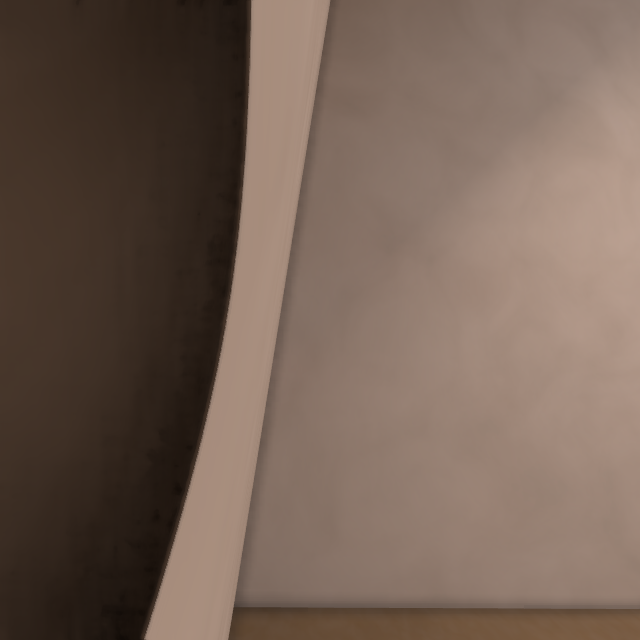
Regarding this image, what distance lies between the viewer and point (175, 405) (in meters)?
0.193

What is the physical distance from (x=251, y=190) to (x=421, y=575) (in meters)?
1.227

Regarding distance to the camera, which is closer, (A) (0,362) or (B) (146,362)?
(A) (0,362)

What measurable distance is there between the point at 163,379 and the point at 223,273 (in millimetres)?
138

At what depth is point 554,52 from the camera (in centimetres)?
118.2

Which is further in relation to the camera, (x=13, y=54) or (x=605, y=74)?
(x=605, y=74)

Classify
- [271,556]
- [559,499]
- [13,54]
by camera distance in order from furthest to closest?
[559,499] → [271,556] → [13,54]

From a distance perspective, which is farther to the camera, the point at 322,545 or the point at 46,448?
the point at 322,545

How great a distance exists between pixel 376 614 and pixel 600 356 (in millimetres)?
1212

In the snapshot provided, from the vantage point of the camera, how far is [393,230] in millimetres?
972

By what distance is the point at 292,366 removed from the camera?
86.7cm

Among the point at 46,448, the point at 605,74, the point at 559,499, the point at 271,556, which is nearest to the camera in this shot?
the point at 46,448

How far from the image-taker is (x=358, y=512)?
0.854m

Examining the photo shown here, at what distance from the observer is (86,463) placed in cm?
10.3

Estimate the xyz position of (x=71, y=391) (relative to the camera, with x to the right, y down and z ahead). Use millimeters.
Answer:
(-82, 24, 89)

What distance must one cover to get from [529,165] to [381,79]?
683 mm

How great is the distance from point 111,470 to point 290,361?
0.749 metres

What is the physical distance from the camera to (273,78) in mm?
22

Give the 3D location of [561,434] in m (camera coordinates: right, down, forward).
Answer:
(0.889, 0.422, 0.997)

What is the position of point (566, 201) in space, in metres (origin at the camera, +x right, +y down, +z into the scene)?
(1.010, -0.486, 1.110)

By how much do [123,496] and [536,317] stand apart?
128.9cm

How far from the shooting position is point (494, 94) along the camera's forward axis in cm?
110.7

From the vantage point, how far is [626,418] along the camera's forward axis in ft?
3.444
